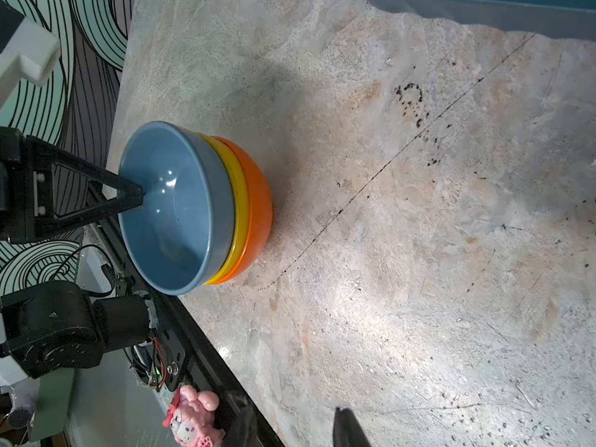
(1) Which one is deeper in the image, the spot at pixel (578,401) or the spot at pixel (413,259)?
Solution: The spot at pixel (413,259), by depth.
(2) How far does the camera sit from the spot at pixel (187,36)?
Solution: About 15.3 in from the camera.
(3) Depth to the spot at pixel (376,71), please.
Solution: Approximately 9.1 in.
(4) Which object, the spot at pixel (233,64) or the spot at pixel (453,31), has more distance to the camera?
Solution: The spot at pixel (233,64), I'd say.
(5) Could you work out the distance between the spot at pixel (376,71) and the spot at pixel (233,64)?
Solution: I get 6.5 in.
